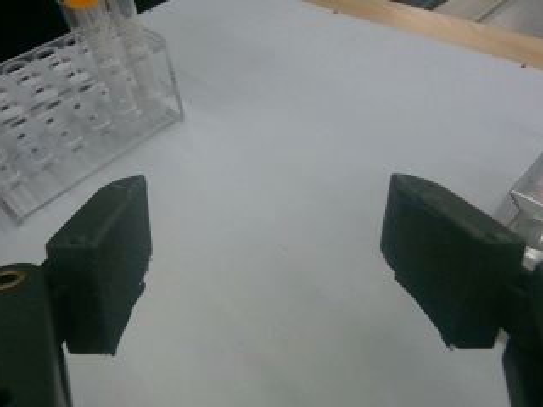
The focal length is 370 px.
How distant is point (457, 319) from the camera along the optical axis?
0.255 feet

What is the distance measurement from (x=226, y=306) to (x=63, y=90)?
0.17 meters

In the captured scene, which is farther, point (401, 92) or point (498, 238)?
point (401, 92)

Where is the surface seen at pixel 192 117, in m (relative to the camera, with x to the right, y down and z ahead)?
(-0.069, -0.074, 0.314)

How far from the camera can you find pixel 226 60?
1.220 feet

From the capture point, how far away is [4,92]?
229mm

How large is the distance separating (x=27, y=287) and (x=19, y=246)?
8.29 inches

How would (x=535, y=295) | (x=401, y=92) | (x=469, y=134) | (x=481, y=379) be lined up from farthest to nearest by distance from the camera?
1. (x=401, y=92)
2. (x=469, y=134)
3. (x=481, y=379)
4. (x=535, y=295)

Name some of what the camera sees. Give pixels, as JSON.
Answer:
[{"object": "clear rack", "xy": [53, 111]}]

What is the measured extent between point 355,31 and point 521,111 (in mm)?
180

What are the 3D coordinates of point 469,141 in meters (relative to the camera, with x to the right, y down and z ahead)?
(0.144, -0.046, 0.283)

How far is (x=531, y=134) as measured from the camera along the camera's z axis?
285mm

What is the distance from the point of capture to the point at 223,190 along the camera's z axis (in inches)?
10.21

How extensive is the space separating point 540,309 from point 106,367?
0.618ft

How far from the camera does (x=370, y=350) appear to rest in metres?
0.19

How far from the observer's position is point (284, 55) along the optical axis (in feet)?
1.23

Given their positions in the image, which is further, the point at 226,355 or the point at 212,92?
the point at 212,92

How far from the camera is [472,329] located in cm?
7.8
